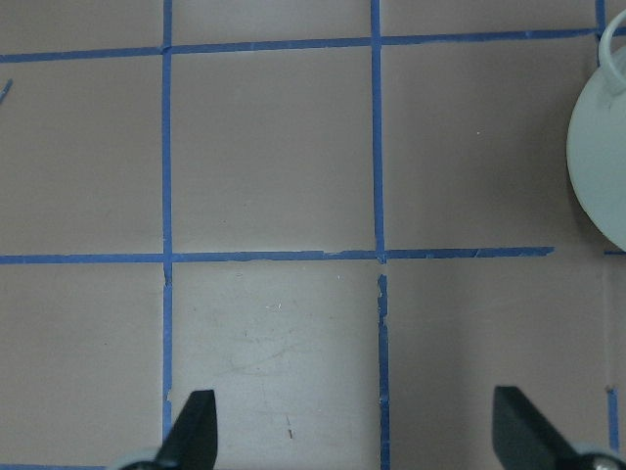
sideways and up-down TCP shift to the pot handle at <611, 72>	0.274 metres right, 0.186 metres up.
depth reading for the pot handle at <611, 72>	0.435 metres.
